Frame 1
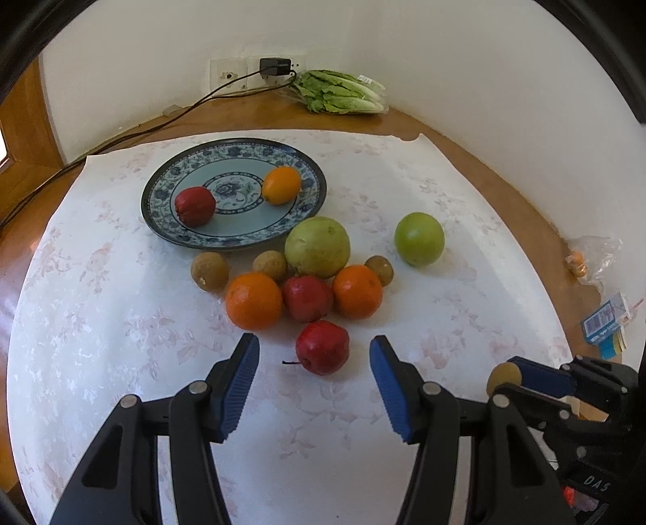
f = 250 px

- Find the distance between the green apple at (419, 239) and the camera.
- 182 millimeters
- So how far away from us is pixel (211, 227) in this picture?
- 189 millimeters
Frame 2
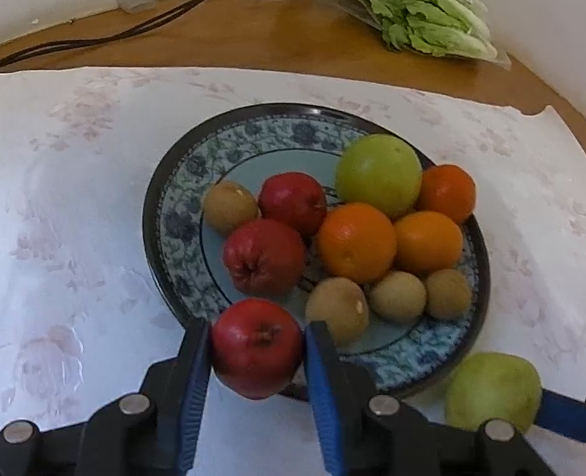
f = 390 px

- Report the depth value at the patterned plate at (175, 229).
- 168 millimeters
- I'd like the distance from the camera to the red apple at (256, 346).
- 105 millimeters
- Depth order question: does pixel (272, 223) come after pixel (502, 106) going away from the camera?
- No
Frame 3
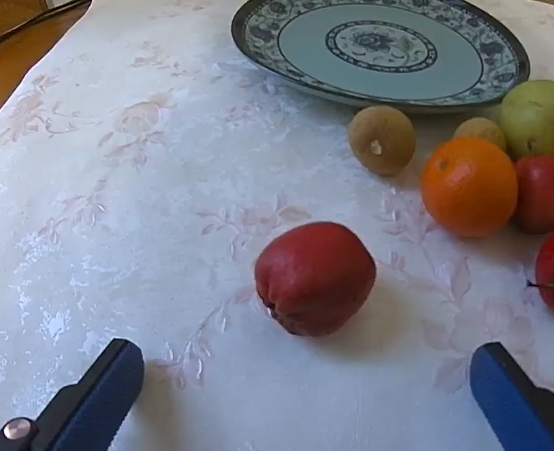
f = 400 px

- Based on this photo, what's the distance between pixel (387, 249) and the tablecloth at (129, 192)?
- 105 millimeters
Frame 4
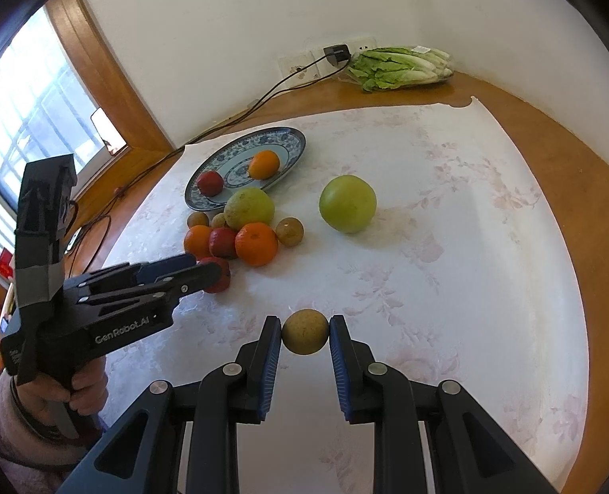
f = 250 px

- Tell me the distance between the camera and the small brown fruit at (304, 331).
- 110 millimeters
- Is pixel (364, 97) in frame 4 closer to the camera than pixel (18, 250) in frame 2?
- No
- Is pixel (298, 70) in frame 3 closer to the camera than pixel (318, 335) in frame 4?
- No
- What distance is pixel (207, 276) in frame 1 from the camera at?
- 149 millimeters
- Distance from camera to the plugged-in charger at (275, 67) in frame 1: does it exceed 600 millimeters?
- No
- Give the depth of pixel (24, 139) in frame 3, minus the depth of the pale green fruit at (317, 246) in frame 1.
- 35 millimeters
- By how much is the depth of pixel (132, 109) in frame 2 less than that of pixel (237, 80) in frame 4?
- 253 millimeters
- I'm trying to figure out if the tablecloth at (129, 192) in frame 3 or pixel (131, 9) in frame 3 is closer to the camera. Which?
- The tablecloth at (129, 192) in frame 3
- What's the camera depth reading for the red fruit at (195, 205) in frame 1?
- 168 millimeters
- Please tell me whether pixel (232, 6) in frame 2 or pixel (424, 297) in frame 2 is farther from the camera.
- Pixel (232, 6) in frame 2
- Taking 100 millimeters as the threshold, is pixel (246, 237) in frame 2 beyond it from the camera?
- Yes
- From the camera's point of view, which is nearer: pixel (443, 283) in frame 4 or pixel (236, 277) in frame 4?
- Pixel (443, 283) in frame 4
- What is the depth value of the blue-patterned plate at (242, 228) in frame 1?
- 193 millimeters
